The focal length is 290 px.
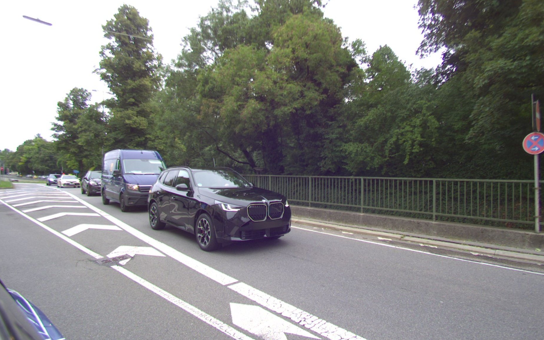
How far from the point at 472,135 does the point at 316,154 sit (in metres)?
8.22

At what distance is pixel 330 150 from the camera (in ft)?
49.4

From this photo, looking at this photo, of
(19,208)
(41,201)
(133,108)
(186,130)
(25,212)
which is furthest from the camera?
(133,108)

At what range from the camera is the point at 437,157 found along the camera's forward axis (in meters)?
12.5

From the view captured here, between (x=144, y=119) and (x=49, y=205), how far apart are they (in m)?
23.6

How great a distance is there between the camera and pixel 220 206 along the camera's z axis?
5466mm

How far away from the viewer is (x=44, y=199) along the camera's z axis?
60.1 ft

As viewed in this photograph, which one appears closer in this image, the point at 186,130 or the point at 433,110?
the point at 433,110

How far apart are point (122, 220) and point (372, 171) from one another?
11.1 metres

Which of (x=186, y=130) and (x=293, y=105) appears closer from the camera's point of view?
(x=293, y=105)

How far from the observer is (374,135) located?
16.4 m

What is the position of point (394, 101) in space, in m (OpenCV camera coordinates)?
(5.02, -2.73, 12.13)

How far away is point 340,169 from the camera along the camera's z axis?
52.6ft

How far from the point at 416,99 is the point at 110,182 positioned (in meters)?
13.5

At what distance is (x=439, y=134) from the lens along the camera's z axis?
11.0 m

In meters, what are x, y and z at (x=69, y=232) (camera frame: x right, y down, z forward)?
(-5.19, 1.56, 7.49)

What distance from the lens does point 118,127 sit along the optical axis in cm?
3348

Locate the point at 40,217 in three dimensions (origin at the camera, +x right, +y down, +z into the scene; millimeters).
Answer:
(-8006, 1614, 10134)

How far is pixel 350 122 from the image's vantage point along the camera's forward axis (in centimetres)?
1476

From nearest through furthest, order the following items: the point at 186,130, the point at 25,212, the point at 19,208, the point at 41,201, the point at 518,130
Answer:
1. the point at 518,130
2. the point at 25,212
3. the point at 19,208
4. the point at 41,201
5. the point at 186,130

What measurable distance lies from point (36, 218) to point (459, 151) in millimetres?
15892

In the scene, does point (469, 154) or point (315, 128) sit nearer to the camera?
point (469, 154)

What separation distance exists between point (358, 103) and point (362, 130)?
4.62ft
